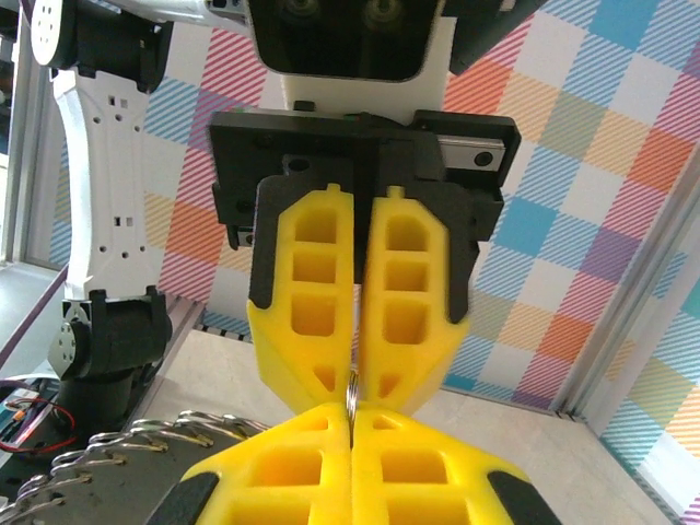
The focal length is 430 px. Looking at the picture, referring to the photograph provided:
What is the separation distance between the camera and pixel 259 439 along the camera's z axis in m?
0.074

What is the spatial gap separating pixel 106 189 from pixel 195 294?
0.387 m

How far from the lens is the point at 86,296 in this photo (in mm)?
354

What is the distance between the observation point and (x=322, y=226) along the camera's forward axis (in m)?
0.120

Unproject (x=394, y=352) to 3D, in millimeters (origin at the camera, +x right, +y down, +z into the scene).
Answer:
(12, 21, 102)

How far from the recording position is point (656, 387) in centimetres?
70.2

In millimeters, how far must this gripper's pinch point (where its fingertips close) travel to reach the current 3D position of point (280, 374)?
21

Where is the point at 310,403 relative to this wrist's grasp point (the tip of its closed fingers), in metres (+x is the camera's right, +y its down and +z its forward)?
(-0.009, -0.003, 0.006)

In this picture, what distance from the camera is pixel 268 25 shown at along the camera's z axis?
3.91 inches

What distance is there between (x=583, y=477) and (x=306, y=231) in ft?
2.259

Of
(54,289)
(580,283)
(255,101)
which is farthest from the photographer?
(580,283)

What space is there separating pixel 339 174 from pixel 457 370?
0.763 m

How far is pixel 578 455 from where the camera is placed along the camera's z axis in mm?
665

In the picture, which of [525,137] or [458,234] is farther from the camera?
[525,137]

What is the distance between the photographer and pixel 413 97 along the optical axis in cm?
14.6

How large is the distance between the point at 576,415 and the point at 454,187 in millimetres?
890

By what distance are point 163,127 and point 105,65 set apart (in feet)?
0.964

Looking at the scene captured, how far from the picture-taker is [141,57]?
36.5 cm

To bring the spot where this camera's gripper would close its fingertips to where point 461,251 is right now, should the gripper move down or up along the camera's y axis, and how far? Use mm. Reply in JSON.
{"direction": "up", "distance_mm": 39}

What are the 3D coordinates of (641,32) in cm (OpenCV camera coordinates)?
(45.1, -35.2, 64.7)

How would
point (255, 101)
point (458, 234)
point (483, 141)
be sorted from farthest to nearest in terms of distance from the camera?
point (255, 101)
point (483, 141)
point (458, 234)

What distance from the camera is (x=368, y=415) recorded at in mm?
83

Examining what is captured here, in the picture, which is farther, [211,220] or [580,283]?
[580,283]

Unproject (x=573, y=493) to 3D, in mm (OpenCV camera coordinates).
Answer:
(308, 309, 572)

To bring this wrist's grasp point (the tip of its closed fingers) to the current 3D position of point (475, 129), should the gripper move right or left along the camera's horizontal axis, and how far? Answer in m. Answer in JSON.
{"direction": "right", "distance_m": 0.042}

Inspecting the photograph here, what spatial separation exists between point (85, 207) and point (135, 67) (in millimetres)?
129

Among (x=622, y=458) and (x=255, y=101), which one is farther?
(x=622, y=458)
